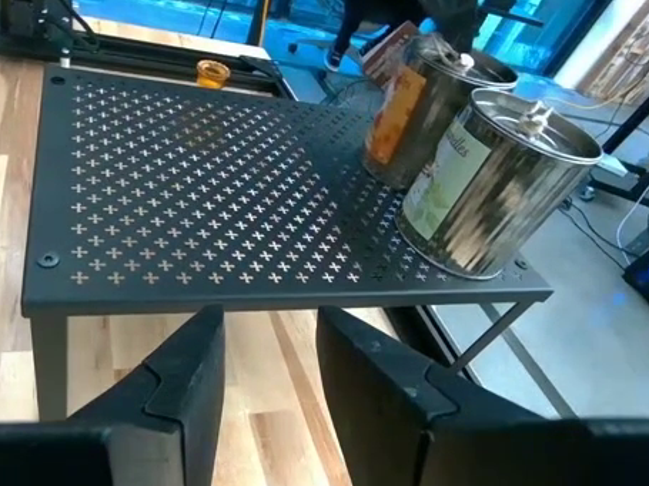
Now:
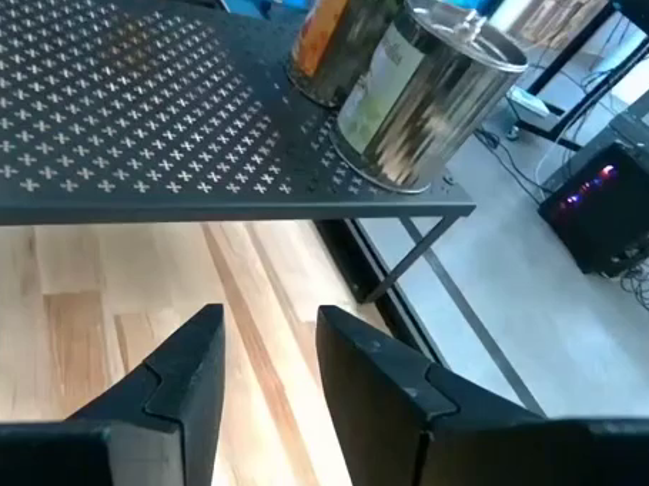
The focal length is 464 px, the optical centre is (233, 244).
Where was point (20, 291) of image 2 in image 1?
[94, 366]
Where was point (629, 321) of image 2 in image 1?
out of view
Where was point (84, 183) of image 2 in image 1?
[164, 275]
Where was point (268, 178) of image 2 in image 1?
[336, 267]
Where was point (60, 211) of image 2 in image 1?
[142, 302]
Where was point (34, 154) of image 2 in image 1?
[120, 248]
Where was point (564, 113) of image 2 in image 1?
[644, 172]
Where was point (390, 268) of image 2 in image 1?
[461, 351]
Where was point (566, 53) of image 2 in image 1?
[643, 109]
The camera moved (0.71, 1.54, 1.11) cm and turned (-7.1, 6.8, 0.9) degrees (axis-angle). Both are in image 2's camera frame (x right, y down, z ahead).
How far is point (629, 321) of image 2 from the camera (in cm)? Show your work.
Match in image 1: out of view, so can't triangulate
Estimated depth ≈ 213.4 cm
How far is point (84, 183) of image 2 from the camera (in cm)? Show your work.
Match in image 1: (164, 275)
Lens distortion: small
Corrected for the turn = (164, 275) rotated by (7.1, -6.8, -0.9) degrees = (106, 219)
Parallax in y = 219 − 183 = 36 px
Pixels from centre = 219 − 244 = -25 px
Depth = (focal length × move down − pixels from centre × move ahead) / parallax = (464 × 1.54 − (-25) × 1.11) / 36 = (714.56 − (-27.75)) / 36 = 742.31 / 36 = 20.6 cm
